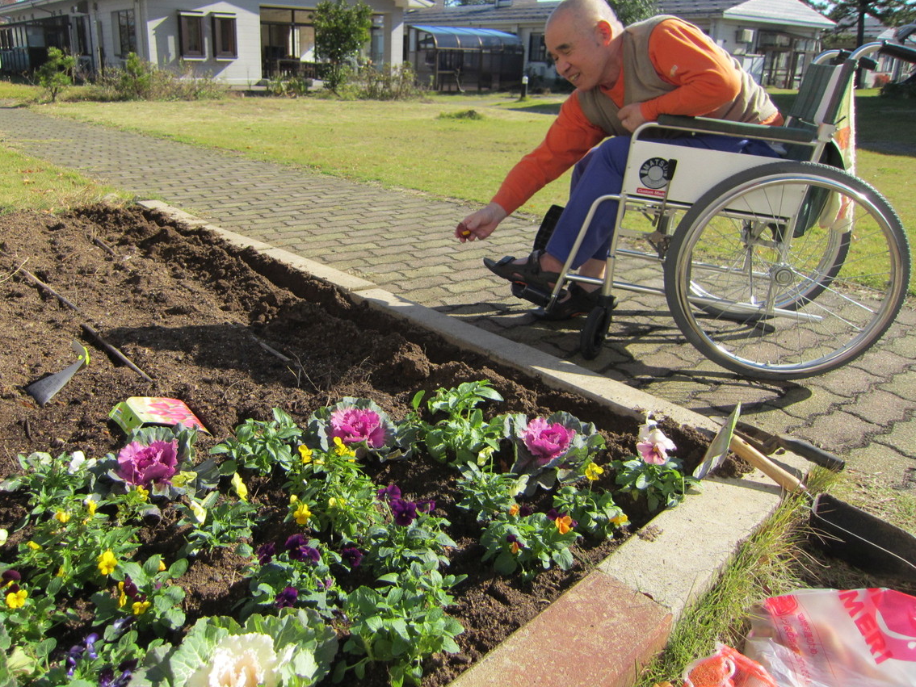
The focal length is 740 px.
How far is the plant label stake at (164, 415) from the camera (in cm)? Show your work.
Endpoints: (109, 416), (195, 415)
Actual size ≈ 25.5 cm
Size in pixels = sqrt((195 - 109)^2 + (416 - 415)^2) = 86 px
Distance from the camera = focal length * actual size / size in pixels = 740 * 25.5 / 86 = 219.4 cm
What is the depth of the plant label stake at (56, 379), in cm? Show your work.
Endpoints: (34, 399), (86, 347)
Actual size ≈ 24.3 cm
Size in pixels = sqrt((86 - 34)^2 + (399 - 347)^2) = 74 px
Distance from the camera = focal length * actual size / size in pixels = 740 * 24.3 / 74 = 243.0 cm
